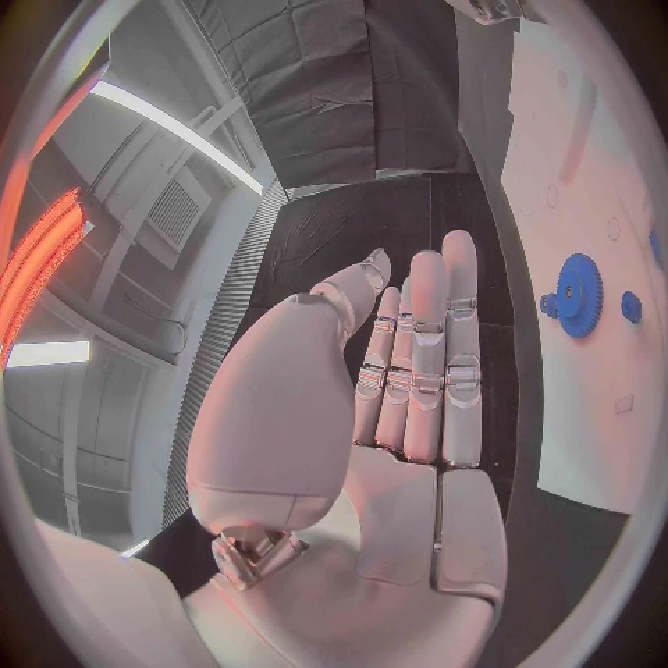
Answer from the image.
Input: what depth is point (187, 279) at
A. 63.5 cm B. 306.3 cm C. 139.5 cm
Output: C.
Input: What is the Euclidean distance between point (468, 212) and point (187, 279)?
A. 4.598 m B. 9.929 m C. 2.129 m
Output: C.
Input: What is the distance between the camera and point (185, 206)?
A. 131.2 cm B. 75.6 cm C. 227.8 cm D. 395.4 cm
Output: A.
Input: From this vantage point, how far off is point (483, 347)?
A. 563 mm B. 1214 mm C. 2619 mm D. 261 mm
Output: A.
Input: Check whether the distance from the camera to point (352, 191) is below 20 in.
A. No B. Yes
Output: A.
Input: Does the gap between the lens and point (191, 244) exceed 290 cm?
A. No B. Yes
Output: A.
